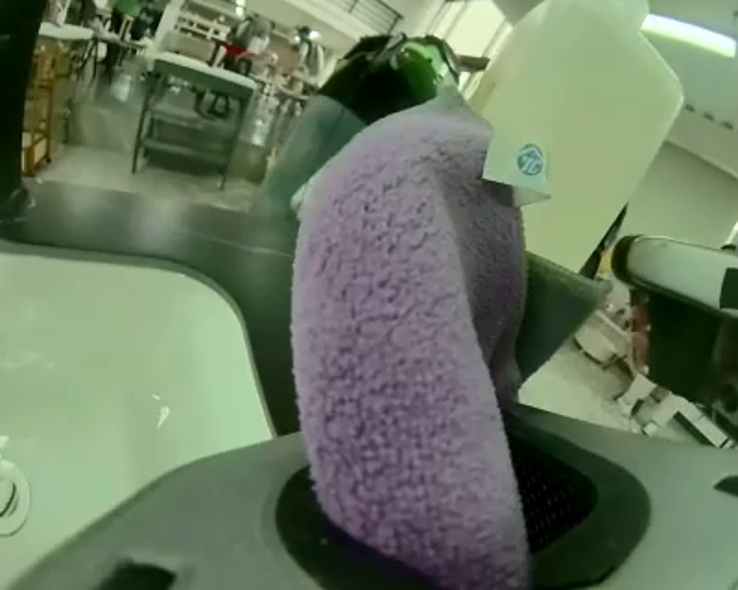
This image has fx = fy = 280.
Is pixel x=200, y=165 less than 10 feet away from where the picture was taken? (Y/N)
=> Y
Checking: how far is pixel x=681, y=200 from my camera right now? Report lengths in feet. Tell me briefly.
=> Around 6.2 feet.
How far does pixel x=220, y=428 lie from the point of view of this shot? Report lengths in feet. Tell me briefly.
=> 0.5 feet from the camera.
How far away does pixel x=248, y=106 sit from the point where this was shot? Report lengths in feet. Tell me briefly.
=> 5.9 feet, roughly.
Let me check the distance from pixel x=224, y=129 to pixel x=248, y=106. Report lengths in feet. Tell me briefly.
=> Estimated: 1.0 feet.
